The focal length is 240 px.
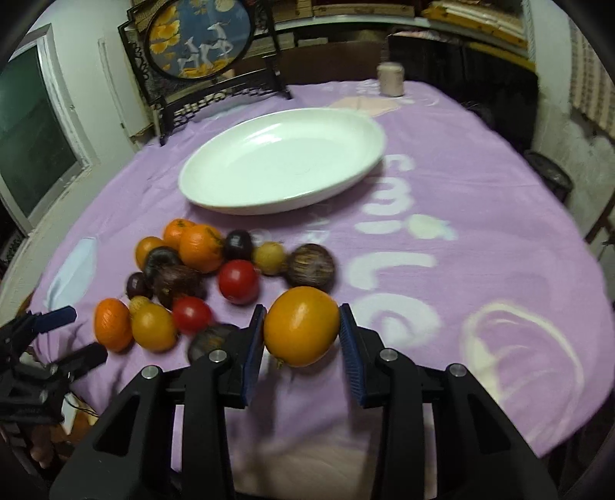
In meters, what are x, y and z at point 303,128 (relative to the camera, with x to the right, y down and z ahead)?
(-0.001, -0.191, 0.332)

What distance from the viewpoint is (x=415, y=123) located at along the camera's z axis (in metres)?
0.32

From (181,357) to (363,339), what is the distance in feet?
0.42

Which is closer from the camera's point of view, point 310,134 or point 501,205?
point 501,205

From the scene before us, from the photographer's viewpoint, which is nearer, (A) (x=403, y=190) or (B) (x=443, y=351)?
(B) (x=443, y=351)

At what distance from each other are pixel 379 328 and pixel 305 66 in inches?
52.14

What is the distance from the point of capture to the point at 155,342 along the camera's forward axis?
5.15 inches

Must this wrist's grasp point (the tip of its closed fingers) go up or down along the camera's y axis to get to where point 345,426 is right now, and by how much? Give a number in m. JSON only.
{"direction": "down", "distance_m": 0.054}

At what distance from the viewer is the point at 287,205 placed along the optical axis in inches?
7.44

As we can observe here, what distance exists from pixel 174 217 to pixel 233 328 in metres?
0.18

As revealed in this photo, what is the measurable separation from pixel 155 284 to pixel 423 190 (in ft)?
0.83

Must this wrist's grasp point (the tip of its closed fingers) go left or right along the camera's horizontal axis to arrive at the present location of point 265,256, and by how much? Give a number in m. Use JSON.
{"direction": "left", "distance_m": 0.029}

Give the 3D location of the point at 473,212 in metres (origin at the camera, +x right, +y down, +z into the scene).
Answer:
(0.160, -0.037, 0.181)

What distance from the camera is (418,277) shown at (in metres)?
0.15

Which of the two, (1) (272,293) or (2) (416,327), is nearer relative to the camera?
(2) (416,327)

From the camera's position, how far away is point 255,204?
0.18 metres

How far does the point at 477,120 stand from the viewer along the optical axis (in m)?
0.31

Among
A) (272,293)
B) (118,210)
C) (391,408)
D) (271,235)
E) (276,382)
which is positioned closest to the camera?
(391,408)

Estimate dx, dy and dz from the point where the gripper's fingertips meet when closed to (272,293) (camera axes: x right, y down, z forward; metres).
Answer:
(-0.024, -0.006, 0.040)

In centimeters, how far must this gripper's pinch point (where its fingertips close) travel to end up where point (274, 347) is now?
3.4

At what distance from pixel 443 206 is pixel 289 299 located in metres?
0.17

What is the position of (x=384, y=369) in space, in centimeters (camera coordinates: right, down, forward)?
(2.8, 4.0, 7.1)

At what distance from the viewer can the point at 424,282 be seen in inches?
5.95

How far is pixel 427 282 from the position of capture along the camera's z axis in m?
0.15

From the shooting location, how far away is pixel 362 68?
926 millimetres

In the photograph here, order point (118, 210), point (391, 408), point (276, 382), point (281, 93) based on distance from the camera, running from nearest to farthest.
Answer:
point (391, 408) → point (276, 382) → point (118, 210) → point (281, 93)

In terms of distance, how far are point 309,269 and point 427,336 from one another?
0.292 feet
